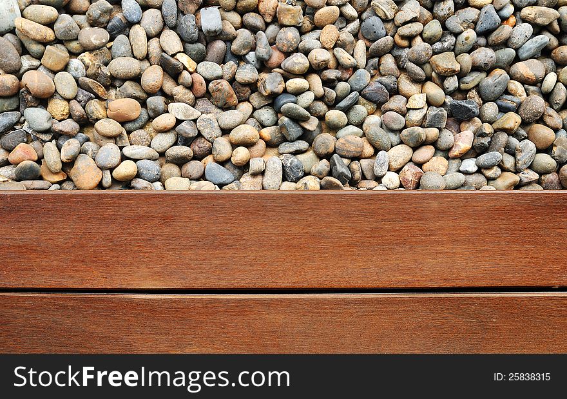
Tell me the width of the pebble near (85, 173) in the real world. around 3.2 cm
depth from camera for the pebble near (85, 173) around 63.4 cm
